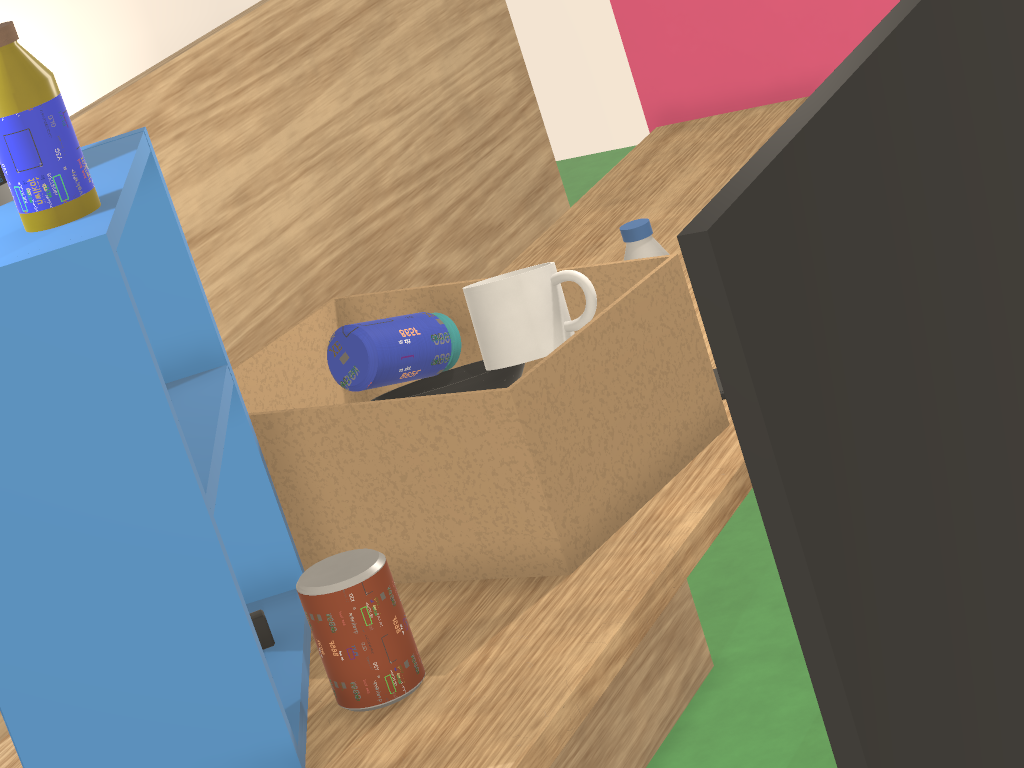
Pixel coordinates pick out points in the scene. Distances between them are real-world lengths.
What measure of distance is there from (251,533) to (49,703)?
1.277 ft

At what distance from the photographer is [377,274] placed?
339.3cm

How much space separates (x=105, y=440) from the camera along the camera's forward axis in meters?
2.02

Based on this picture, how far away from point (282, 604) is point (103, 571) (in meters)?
0.39

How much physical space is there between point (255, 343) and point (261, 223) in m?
0.14

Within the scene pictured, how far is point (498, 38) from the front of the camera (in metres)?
3.77

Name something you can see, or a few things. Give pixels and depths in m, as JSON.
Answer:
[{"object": "jar", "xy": [393, 350], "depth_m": 2.556}, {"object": "can", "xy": [361, 630], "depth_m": 2.164}]

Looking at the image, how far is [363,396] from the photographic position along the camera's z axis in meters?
2.76

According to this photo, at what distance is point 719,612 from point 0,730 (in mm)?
1828

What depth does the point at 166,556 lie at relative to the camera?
205.0cm

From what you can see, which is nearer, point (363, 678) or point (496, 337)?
point (363, 678)

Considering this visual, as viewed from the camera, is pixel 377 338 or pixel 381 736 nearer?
pixel 381 736

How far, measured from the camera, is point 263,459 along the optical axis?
2.43 metres

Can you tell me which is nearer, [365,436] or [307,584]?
[307,584]

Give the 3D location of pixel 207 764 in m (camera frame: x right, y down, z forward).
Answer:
(-0.229, 0.286, 2.100)

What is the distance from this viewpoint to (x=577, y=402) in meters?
2.36

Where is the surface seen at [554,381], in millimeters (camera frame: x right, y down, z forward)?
(36, -2, 2334)

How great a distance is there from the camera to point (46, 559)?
204.6cm
